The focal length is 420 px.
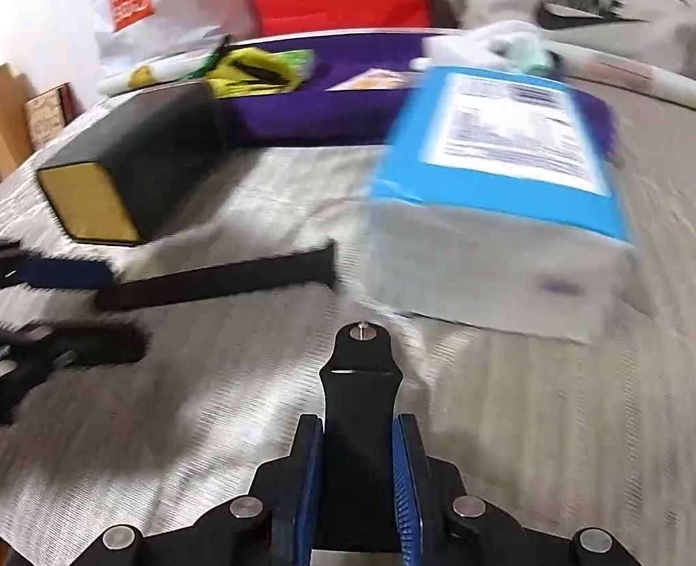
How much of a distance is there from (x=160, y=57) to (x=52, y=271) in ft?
1.501

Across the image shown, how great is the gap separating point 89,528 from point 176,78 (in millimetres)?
551

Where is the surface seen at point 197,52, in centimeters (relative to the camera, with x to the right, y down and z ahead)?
(-19.9, -31.0, 47.2)

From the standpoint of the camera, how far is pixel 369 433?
4.66 inches

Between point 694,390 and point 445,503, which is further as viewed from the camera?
point 694,390

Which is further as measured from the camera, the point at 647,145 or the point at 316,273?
the point at 647,145

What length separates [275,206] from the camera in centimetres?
23.8

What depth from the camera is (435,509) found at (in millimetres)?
74

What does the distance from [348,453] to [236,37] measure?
1.898ft

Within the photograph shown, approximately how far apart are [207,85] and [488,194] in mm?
230

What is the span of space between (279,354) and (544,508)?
0.114 m

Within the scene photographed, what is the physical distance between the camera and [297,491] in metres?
0.082

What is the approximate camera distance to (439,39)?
0.279 m

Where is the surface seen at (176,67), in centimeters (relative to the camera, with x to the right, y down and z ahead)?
(-23.2, -29.7, 48.1)

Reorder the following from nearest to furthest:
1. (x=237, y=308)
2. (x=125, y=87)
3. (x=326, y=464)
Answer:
1. (x=326, y=464)
2. (x=237, y=308)
3. (x=125, y=87)

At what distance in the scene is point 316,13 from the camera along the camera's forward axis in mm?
472

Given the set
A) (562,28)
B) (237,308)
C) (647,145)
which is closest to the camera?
(237,308)

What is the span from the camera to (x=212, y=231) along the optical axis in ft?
0.749

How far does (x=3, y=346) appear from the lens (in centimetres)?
10.3

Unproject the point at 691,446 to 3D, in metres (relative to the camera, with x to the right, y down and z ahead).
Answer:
(0.130, 0.058, 0.109)

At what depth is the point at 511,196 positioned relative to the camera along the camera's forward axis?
122 mm

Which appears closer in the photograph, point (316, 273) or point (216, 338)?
point (216, 338)

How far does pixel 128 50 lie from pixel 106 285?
486mm
